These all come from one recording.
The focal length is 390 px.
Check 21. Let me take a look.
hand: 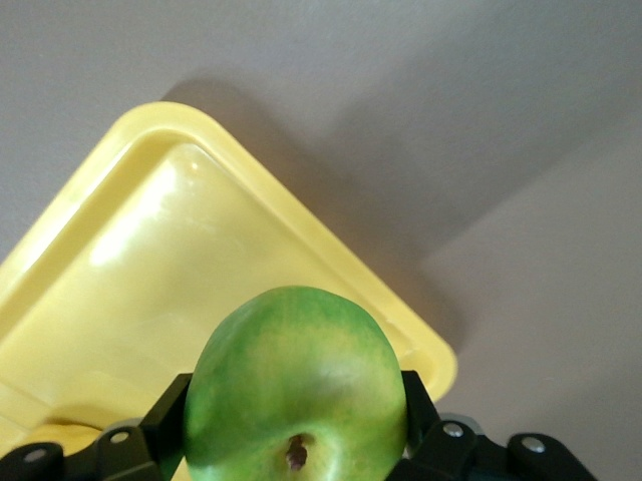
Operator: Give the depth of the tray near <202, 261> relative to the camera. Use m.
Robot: 0.250
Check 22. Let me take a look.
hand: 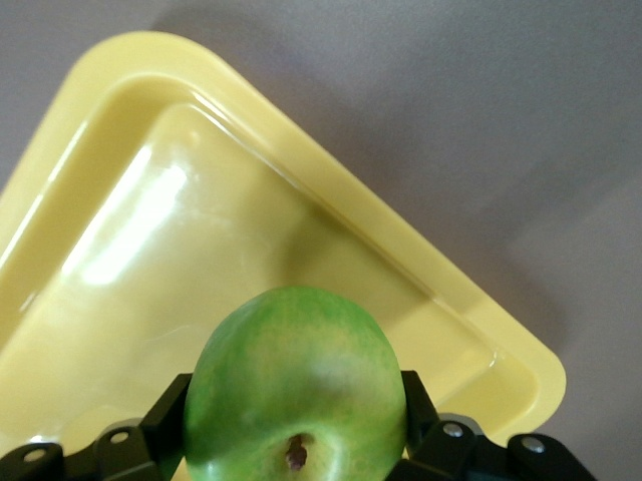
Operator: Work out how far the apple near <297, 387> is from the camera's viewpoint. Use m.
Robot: 0.112
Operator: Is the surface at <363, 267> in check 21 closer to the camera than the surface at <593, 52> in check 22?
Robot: No.
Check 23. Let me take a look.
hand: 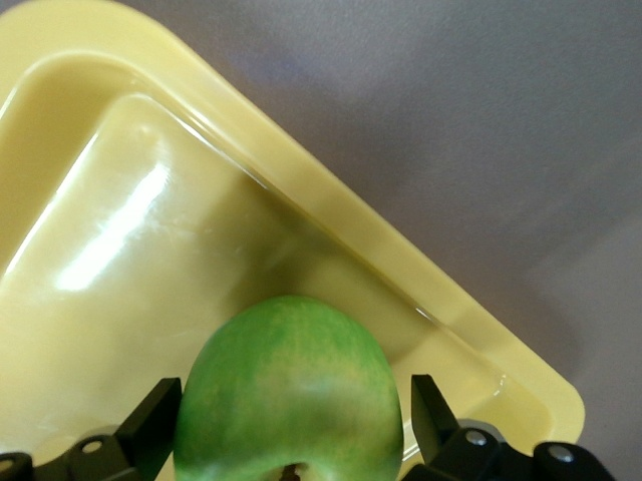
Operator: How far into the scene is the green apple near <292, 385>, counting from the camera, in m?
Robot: 0.113
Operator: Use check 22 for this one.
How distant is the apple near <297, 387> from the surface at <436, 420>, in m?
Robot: 0.043
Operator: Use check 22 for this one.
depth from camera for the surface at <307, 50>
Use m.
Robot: 0.150
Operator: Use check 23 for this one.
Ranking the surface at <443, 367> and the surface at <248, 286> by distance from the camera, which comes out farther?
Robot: surface at <443, 367>
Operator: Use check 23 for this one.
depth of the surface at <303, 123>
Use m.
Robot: 0.136
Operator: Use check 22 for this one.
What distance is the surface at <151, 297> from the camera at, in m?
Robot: 0.196
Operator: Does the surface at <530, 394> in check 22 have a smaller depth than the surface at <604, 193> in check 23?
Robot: No.
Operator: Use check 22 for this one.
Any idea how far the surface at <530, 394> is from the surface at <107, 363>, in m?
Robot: 0.227
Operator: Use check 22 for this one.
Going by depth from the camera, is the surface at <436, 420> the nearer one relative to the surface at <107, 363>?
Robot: Yes.
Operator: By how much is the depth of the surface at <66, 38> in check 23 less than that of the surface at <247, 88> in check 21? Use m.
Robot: 0.113
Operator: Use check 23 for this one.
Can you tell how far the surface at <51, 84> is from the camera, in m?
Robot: 0.104
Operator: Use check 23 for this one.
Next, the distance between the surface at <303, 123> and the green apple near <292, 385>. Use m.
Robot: 0.087
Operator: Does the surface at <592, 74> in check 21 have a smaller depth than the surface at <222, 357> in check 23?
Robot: No.
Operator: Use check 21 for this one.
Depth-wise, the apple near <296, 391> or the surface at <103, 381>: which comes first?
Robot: apple near <296, 391>
